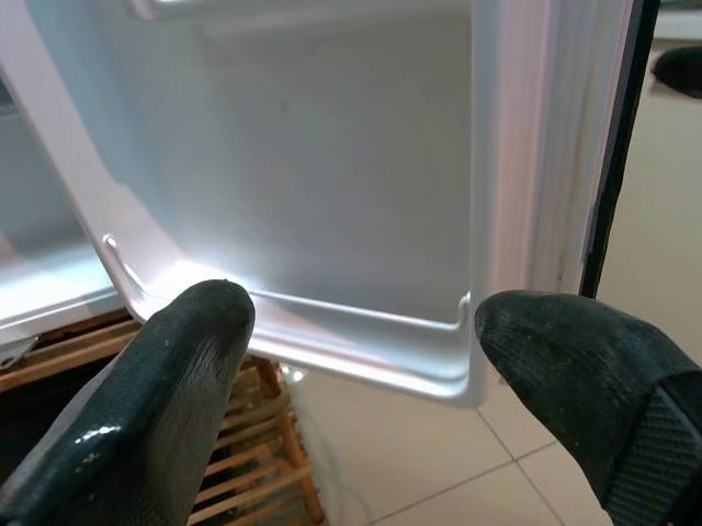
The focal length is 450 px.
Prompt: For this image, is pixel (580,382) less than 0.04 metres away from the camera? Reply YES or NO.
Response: NO

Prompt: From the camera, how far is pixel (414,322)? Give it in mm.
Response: 298 millimetres

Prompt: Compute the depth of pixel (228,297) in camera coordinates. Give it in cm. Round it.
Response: 9 centimetres

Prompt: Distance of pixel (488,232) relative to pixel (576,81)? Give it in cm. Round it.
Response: 8 centimetres

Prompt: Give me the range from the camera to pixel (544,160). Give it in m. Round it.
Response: 0.23 metres

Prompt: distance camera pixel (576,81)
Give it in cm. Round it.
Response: 20 centimetres

